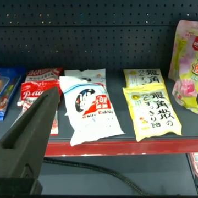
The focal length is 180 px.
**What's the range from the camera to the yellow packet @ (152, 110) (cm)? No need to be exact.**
Roughly 48 centimeters.

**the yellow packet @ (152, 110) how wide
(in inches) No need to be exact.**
My estimate is 5 inches.

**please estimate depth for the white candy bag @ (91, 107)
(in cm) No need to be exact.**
That's 46 centimeters.

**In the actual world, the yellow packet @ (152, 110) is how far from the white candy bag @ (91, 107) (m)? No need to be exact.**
0.16 meters or so.

